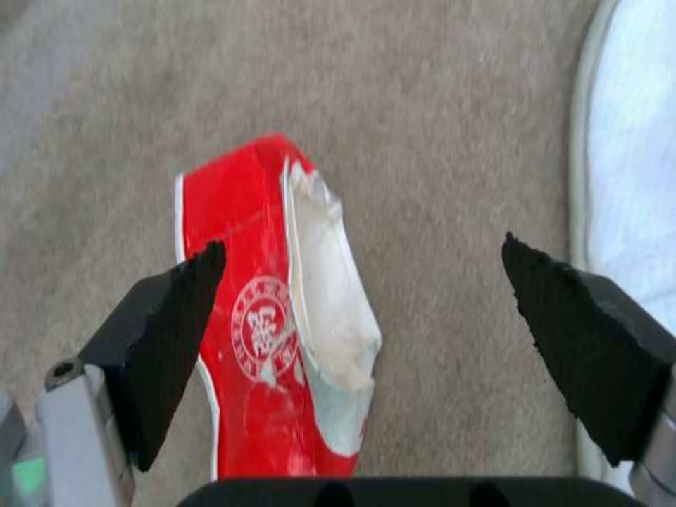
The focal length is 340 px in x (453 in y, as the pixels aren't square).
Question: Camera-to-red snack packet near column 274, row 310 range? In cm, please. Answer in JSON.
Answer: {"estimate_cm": 16.6}

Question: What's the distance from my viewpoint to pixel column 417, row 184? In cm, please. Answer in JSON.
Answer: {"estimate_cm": 20.1}

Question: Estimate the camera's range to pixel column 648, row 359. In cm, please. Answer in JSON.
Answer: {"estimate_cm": 7.2}

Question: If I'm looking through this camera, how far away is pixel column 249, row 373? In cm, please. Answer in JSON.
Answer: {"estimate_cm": 16.6}

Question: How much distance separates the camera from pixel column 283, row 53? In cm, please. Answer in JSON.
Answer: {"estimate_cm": 24.2}

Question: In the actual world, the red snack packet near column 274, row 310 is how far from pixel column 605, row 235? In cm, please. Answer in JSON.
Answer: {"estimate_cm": 15.8}

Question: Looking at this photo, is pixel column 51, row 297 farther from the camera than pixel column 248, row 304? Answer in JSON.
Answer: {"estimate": true}

